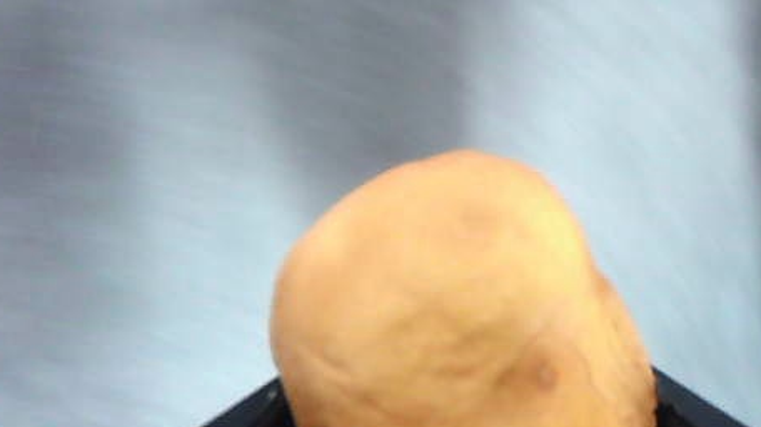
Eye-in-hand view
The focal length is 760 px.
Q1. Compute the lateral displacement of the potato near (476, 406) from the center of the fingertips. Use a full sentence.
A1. The horizontal offset in the image from the tool tip to the potato near (476, 406) is 1 mm right.

